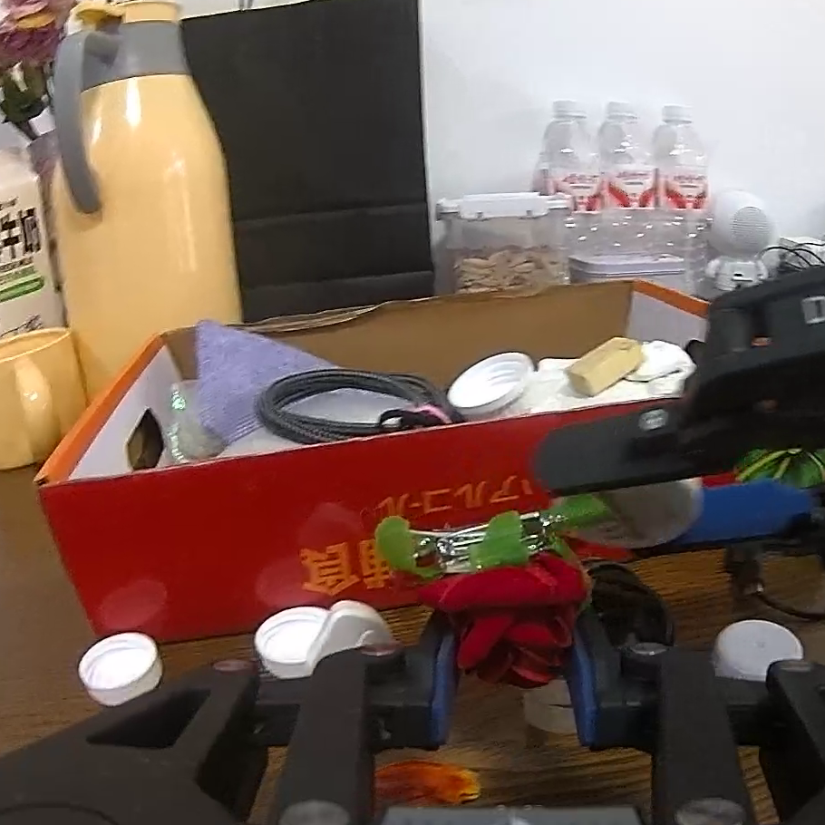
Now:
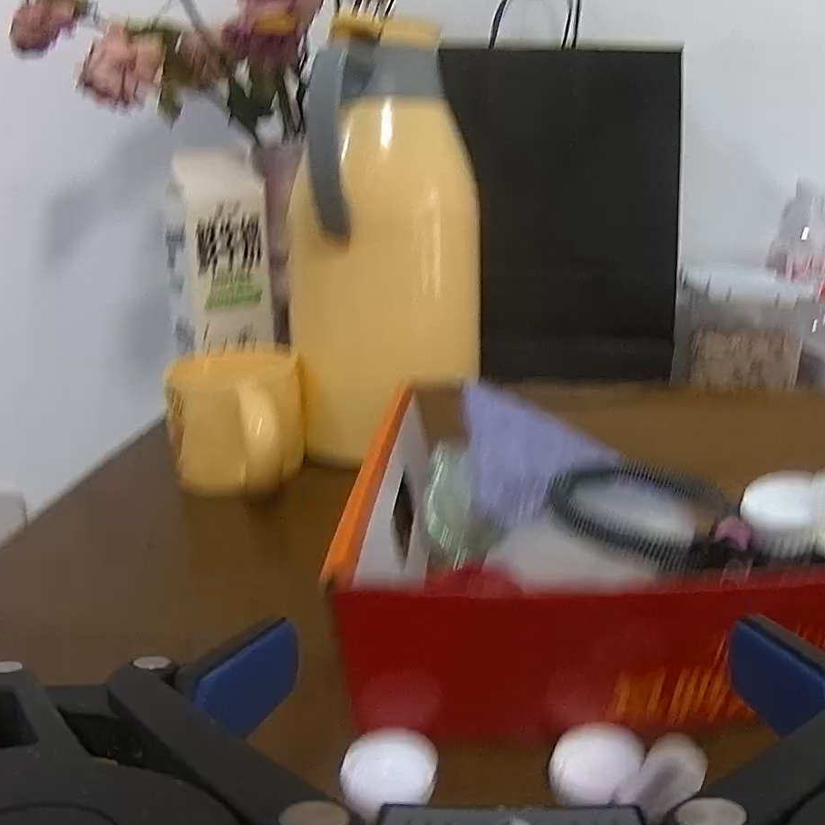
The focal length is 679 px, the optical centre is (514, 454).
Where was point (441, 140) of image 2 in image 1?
[185, 108]
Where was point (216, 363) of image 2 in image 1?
[1, 348]
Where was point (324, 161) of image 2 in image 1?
[71, 142]
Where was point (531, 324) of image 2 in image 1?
[294, 271]
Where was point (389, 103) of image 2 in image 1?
[134, 80]
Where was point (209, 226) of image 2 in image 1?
out of view
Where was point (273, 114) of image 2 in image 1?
[43, 109]
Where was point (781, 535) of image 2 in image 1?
[480, 406]
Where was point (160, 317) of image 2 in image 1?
out of view
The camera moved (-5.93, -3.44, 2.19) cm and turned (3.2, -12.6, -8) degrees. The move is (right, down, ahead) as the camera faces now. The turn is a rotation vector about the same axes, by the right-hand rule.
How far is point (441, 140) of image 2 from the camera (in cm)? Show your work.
Match in image 1: (185, 108)
Lens distortion: too large to triangulate
Depth by eye ≈ 42.9 cm
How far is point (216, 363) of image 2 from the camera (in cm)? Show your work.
Match in image 1: (1, 348)
Lens distortion: too large to triangulate
Depth by eye ≈ 45.4 cm
